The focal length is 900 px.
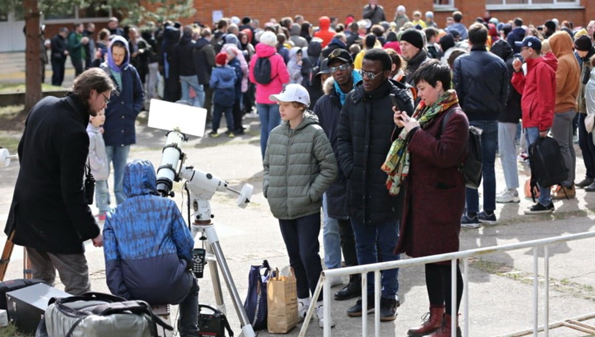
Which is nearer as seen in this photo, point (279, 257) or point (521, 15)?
point (279, 257)

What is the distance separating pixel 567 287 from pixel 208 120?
11573 millimetres

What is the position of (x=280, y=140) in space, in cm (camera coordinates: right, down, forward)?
(-13, -21, 682)

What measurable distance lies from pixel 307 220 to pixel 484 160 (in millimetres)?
3703

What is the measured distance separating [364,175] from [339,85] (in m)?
1.01

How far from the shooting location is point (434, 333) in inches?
242

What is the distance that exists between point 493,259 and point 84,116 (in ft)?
13.8

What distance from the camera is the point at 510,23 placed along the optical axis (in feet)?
76.8

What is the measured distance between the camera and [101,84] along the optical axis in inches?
235

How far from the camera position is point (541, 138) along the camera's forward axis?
1016cm

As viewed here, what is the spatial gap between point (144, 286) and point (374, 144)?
2.13m

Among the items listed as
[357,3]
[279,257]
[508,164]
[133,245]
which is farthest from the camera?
[357,3]

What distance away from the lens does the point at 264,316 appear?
21.9ft

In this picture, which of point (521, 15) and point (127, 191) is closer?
point (127, 191)

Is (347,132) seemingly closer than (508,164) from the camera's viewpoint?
Yes

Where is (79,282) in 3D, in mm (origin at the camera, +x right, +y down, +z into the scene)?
(-1493, 783, 6185)

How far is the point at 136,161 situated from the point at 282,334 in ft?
6.12

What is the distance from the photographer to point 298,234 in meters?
6.81

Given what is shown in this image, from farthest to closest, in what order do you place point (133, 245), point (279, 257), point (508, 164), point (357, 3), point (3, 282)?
point (357, 3)
point (508, 164)
point (279, 257)
point (3, 282)
point (133, 245)

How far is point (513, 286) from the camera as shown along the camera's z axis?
7.62 m

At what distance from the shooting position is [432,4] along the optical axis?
29.6 m

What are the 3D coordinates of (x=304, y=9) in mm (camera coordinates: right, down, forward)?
(208, -5091, 28795)

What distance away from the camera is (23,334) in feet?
20.2
